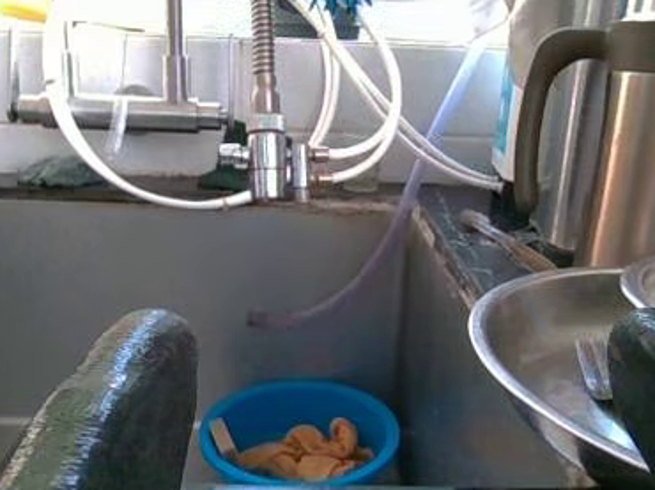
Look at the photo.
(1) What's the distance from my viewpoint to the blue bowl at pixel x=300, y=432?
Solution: 0.612 m
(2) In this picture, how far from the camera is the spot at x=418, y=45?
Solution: 0.615 m
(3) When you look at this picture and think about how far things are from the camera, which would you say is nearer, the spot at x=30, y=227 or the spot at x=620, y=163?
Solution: the spot at x=620, y=163
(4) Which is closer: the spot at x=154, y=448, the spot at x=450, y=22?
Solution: the spot at x=154, y=448
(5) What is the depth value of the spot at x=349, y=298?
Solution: 0.623 m
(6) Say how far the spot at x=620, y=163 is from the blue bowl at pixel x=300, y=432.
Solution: 0.366 m
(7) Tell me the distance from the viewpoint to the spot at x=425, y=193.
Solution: 0.601 m
